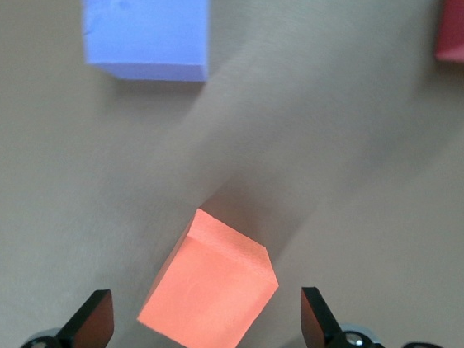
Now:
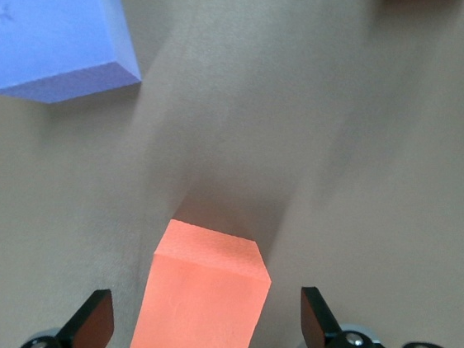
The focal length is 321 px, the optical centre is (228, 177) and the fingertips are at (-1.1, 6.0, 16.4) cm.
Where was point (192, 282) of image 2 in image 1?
[211, 268]
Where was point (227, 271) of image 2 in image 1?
[243, 267]
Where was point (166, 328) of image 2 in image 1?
[178, 301]
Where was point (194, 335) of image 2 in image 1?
[200, 314]
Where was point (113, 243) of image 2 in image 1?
[141, 215]
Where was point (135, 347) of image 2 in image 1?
[147, 311]
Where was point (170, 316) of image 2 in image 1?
[184, 292]
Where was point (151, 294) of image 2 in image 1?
[173, 269]
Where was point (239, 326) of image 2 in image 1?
[240, 317]
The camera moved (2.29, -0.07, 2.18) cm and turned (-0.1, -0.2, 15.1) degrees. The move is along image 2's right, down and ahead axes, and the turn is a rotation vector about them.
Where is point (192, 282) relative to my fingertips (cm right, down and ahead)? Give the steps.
In image 1: (211, 268)
Lens distortion: small
Without the rotation = (211, 268) rotated by (0.1, 0.2, -15.1) degrees = (236, 269)
Parallax in x = 236 - 192 = 44 px
Pixels from centre = 236 - 228 = 8 px
Depth = (focal length × move right - pixels from centre × move ahead) / parallax = (321 × 2.29 - 8 × 2.18) / 44 = (735.09 - 17.44) / 44 = 717.65 / 44 = 16.3 cm
Right of the camera = (x - centre x) × depth / focal length = (192 - 228) × 16.3 / 321 = -1.8 cm
Down from the camera = (y - centre y) × depth / focal length = (282 - 177) × 16.3 / 321 = 5.3 cm
Offset = (right, down, depth) - fingertips = (-1.8, 5.3, 16.3) - (-1.1, 6.0, 16.4) = (-0.7, -0.7, -0.1) cm
If I closed now, would that point be between the fingertips? yes
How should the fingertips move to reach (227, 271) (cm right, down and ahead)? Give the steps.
In image 1: (243, 267)
Lens distortion: small
Without the rotation = (243, 267) rotated by (0.1, 0.2, -15.1) degrees = (267, 259)
Parallax in x = 267 - 227 = 40 px
Pixels from centre = 267 - 228 = 39 px
Depth = (focal length × move right - pixels from centre × move ahead) / parallax = (321 × 2.29 - 39 × 2.18) / 40 = (735.09 - 85.02) / 40 = 650.07 / 40 = 16.3 cm
Right of the camera = (x - centre x) × depth / focal length = (227 - 228) × 16.3 / 321 = -0.1 cm
Down from the camera = (y - centre y) × depth / focal length = (271 - 177) × 16.3 / 321 = 4.8 cm
Offset = (right, down, depth) - fingertips = (-0.1, 4.8, 16.3) - (-1.1, 6.0, 16.4) = (1.0, -1.2, -0.1) cm
If I closed now, would that point be between the fingertips? maybe
